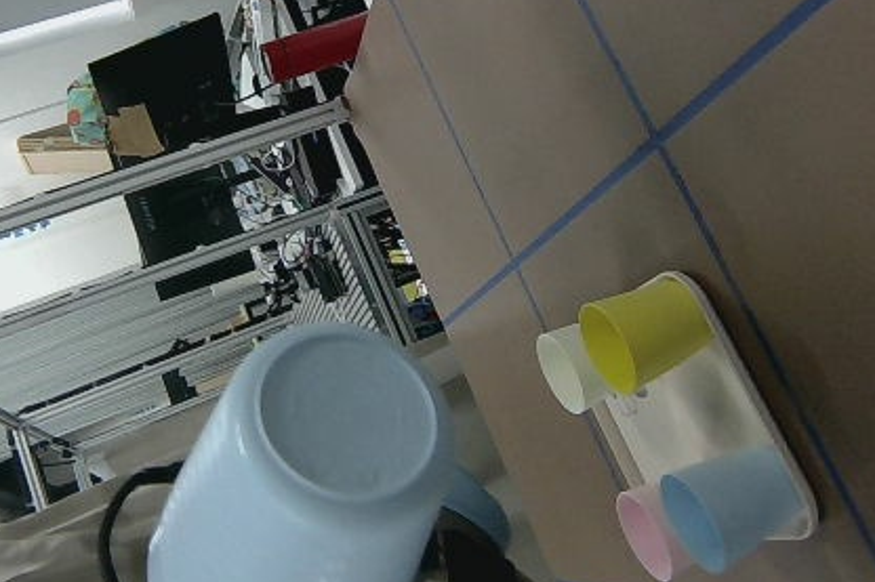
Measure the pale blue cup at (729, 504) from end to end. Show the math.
Physical size ≈ 10.1 cm
Opposite edges: (675, 532), (789, 475)
Size in pixels = √((789 - 675)² + (532 - 475)²) = 127 px
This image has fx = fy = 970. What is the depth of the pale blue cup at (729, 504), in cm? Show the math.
Distance = focal length × physical size / size in pixels = 970 × 10.1 / 127 = 77.1 cm
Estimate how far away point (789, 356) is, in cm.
69.1
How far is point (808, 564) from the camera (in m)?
0.756
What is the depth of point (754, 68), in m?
0.624
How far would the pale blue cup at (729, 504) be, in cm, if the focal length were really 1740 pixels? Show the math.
Distance = focal length × physical size / size in pixels = 1740 × 10.1 / 127 = 138.4 cm
